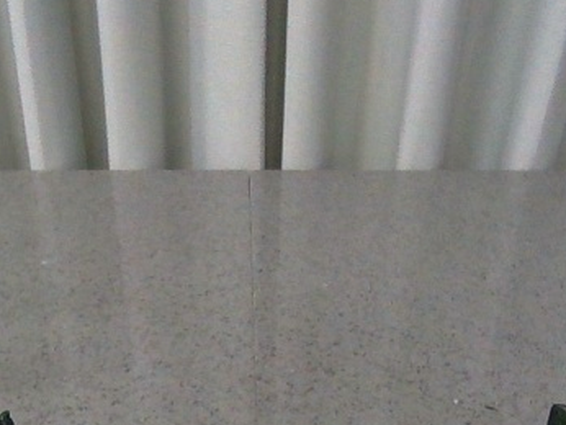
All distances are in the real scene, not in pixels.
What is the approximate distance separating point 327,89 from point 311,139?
5.3 cm

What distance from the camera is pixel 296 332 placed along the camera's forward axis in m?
0.410

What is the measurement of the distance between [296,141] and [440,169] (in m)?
0.160

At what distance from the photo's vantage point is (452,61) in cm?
66.9

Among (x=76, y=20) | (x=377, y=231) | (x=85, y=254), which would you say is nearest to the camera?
(x=85, y=254)

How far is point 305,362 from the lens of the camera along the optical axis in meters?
0.381

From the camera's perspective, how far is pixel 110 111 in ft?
2.149

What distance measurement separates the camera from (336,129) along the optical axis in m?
0.702

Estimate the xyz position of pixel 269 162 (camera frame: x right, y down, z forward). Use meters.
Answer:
(-0.016, -0.053, 0.715)

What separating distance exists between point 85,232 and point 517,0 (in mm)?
463

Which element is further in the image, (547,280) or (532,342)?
(547,280)

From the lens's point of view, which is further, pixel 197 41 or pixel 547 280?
pixel 197 41

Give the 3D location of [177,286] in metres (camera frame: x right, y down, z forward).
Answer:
(-0.074, 0.052, 0.453)

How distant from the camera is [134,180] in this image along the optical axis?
24.61 inches

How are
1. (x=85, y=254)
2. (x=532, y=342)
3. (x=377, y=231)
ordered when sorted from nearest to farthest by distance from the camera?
(x=532, y=342)
(x=85, y=254)
(x=377, y=231)

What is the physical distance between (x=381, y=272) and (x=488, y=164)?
0.308 metres

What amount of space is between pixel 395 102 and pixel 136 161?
271 mm

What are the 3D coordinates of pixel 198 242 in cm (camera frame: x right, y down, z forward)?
(-6.7, 2.4, 51.5)

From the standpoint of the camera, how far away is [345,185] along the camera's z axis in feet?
2.092

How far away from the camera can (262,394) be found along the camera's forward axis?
35.1 cm

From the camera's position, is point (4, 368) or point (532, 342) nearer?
point (4, 368)

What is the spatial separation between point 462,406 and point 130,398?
0.180 m

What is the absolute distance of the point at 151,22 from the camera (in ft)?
2.061
